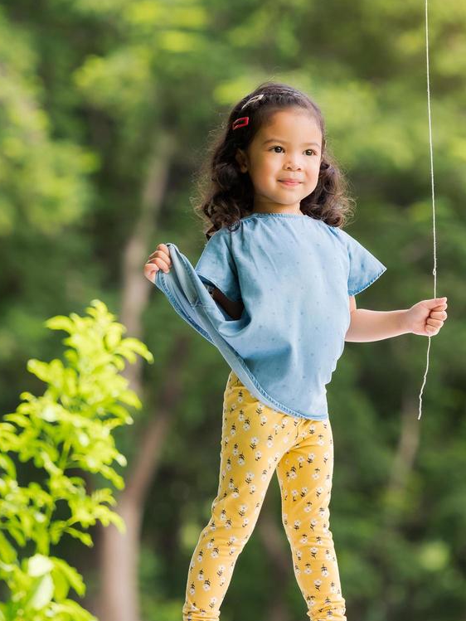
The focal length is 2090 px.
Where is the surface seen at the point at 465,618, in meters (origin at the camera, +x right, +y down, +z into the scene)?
(1.97, 2.61, 17.61)

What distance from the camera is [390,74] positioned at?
16.8m

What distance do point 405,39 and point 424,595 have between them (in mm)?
4816

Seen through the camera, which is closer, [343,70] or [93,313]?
[93,313]

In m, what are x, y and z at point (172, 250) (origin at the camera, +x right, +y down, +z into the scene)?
(-0.12, -0.12, 4.25)

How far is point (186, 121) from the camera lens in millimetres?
16281

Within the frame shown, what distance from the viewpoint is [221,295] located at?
174 inches

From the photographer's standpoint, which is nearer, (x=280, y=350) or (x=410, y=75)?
(x=280, y=350)

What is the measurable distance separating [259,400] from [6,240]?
11725 mm

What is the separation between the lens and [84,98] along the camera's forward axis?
17085 millimetres

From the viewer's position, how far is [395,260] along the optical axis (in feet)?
53.7

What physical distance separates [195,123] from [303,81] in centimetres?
172

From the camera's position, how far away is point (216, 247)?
4407mm

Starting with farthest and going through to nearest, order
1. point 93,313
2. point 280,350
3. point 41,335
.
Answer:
point 41,335, point 93,313, point 280,350

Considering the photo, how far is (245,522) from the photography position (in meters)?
4.35

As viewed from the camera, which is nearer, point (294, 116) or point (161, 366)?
point (294, 116)

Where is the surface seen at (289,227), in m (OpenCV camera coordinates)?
(0.12, -0.18, 4.50)

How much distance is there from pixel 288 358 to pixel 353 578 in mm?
11885

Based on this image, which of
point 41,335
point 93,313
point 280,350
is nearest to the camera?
point 280,350

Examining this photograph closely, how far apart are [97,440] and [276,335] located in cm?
147

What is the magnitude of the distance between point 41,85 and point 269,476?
12596mm

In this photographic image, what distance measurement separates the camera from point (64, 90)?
17.0m

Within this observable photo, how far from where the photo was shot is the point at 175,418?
679 inches
